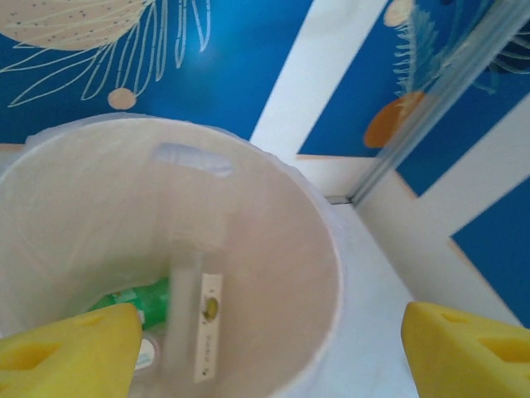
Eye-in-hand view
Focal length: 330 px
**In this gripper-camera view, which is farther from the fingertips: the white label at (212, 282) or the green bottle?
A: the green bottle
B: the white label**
A: the green bottle

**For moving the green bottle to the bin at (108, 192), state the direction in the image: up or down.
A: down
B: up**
B: up

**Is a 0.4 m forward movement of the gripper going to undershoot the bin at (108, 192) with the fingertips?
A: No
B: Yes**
A: No

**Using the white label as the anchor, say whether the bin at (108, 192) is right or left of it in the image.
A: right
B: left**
B: left

